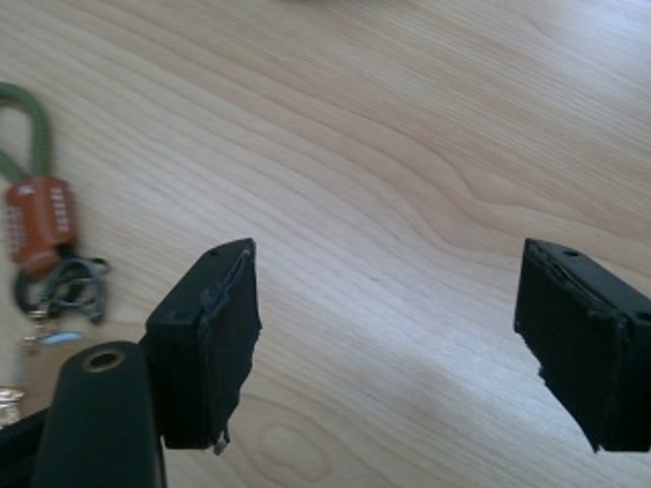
Prompt: Which of the spot at pixel (70, 310) or the spot at pixel (597, 102) is the shorter distance from the camera? Format: JSON
Response: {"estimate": "spot at pixel (70, 310)"}

Prompt: How far away from the viewer does the spot at pixel (536, 202) sit in centimeters? No need to be exact. Format: JSON
Response: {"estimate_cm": 18}

Prompt: Compute the depth of the keychain at (37, 218) in camera coordinates. I need it in centimeters. No need to be exact. Format: JSON
Response: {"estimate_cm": 18}

Prompt: The spot at pixel (70, 310) from the keychain at (37, 218), distance in centimeters? No need to be exact. Format: JSON
Response: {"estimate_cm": 4}

Prompt: What's the depth to the spot at pixel (200, 47) in centimeters? No need to be exact. Format: JSON
Response: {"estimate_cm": 22}

Prompt: Is the spot at pixel (243, 53) nearer than 16 cm to the camera or not? Format: JSON
Response: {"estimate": false}

Prompt: what depth is the spot at pixel (531, 198) at
I need it in centimeters. No need to be exact. Format: JSON
Response: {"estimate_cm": 18}

